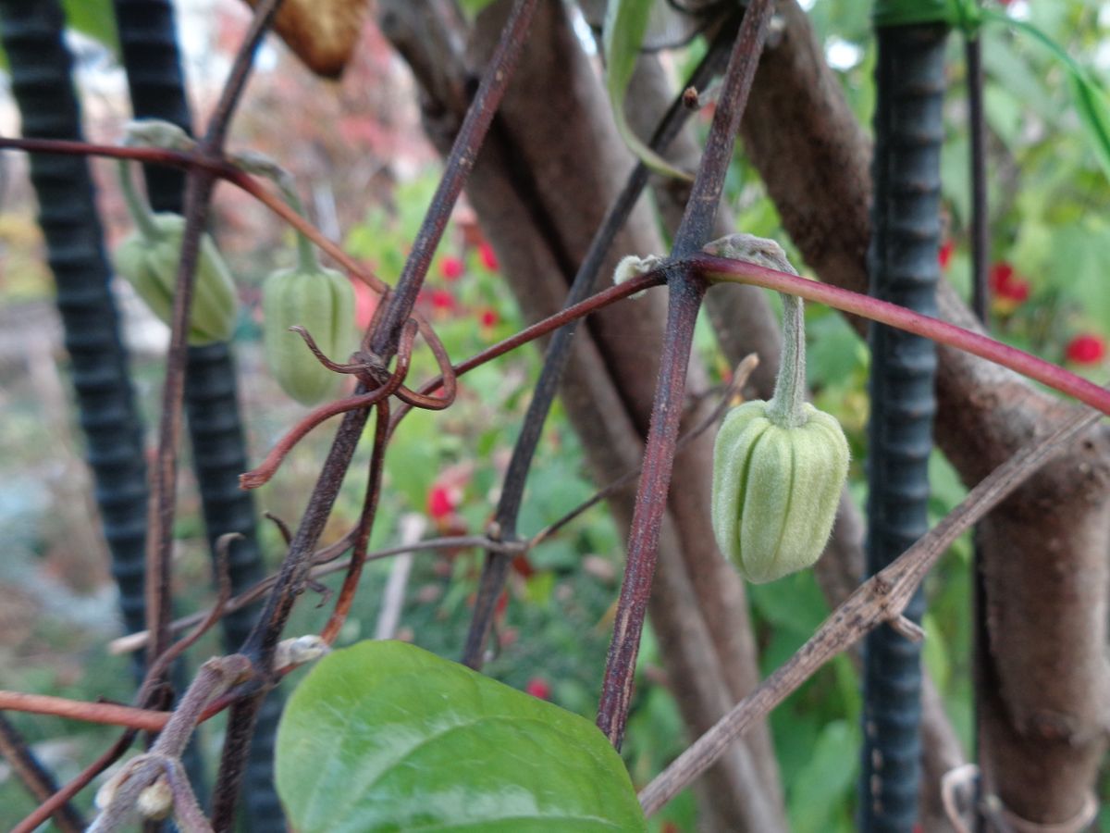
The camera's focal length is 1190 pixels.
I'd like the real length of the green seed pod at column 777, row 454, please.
~0.040 meters

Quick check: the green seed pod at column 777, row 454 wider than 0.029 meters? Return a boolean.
False

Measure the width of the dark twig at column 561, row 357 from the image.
~0.003 meters

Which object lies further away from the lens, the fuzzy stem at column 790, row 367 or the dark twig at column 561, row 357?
The dark twig

